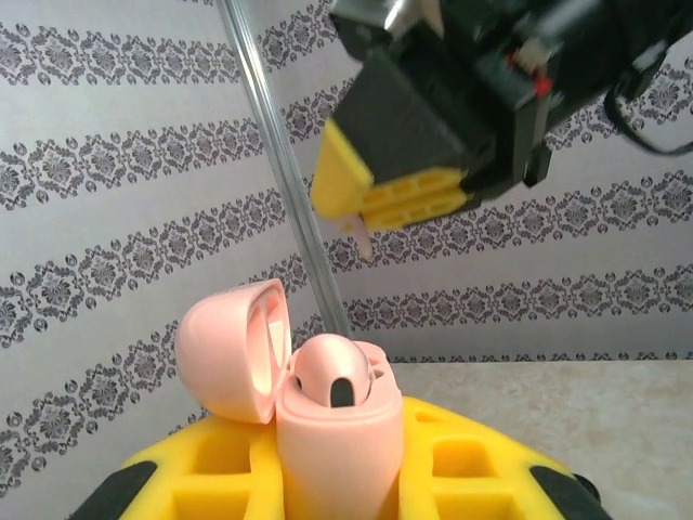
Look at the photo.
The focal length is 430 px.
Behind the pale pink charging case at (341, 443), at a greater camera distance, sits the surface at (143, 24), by 57.2 cm.
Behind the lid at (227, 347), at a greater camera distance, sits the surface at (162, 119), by 57.4 cm.
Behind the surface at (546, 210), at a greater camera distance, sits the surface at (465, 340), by 14.4 cm.
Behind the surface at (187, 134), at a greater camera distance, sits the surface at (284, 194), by 16.5 cm.
